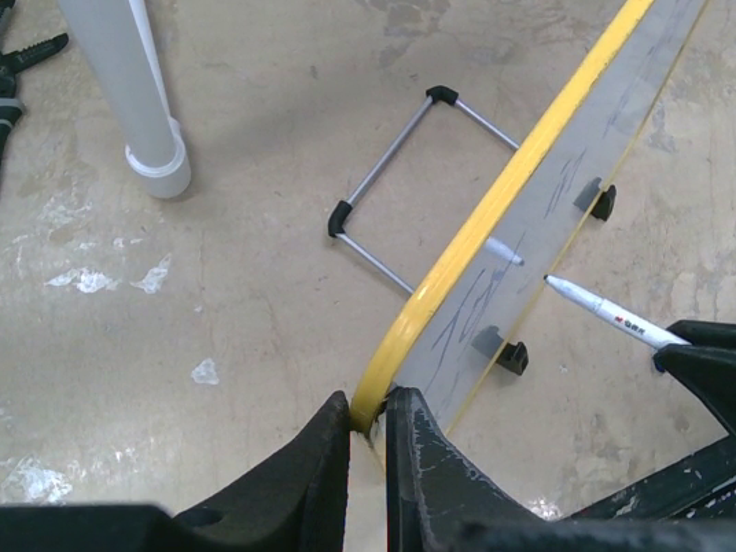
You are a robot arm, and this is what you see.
Query: Let me know the depth of the spot at pixel [716, 290]. (Unit: cm) Reply in plain English.
Result: Looking through the camera, the spot at pixel [716, 290] is about 47.0 cm away.
Query: How far from the camera would you say the spot at pixel [460, 330] is? (Unit: cm) Reply in plain English.
Result: The z-distance from the camera to the spot at pixel [460, 330] is 18.3 cm.
Query: The spot at pixel [169, 470] is how far from the camera? (Unit: cm) Reply in plain English.
Result: The estimated depth of the spot at pixel [169, 470] from the camera is 36.3 cm.
